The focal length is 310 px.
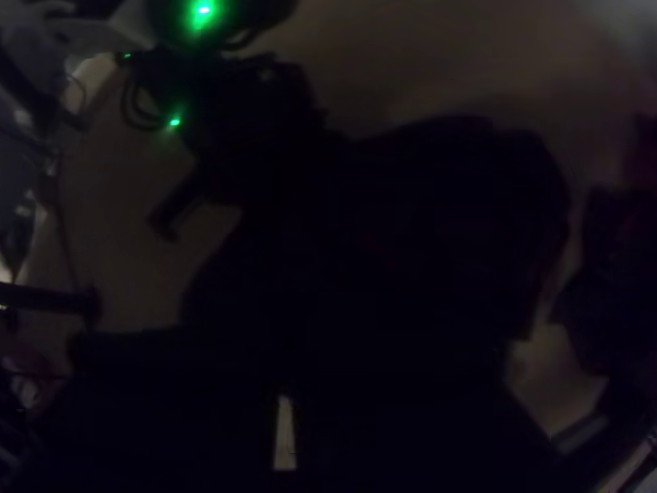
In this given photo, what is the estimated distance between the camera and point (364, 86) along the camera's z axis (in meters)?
0.28

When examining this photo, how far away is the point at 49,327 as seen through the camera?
35.2 centimetres

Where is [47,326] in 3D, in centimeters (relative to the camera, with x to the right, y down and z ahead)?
(-45.7, 15.5, 35.4)

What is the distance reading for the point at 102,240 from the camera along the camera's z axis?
0.34 meters

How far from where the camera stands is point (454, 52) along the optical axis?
0.27 meters

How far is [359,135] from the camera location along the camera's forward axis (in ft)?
0.91

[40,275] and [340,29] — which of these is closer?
[340,29]

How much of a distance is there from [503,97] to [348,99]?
0.16 meters

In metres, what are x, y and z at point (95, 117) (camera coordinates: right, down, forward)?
(-0.422, -0.227, 0.418)

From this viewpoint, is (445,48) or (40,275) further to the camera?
(40,275)

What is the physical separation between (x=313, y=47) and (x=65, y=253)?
18.82 inches

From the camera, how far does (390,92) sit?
27.6cm

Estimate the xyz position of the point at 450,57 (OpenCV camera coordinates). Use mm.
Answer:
(134, -190, 265)

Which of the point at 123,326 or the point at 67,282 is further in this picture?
the point at 67,282

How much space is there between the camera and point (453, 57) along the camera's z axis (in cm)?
26.4

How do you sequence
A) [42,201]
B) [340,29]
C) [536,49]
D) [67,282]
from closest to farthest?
[536,49]
[340,29]
[67,282]
[42,201]

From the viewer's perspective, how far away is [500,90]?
246 millimetres

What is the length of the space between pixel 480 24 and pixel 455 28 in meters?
0.04

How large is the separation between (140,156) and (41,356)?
409 millimetres

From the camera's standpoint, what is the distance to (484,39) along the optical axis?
25.7 cm

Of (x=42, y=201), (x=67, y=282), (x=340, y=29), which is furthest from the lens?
(x=42, y=201)

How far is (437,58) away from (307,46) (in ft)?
0.51

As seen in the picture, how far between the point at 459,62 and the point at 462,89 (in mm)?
37
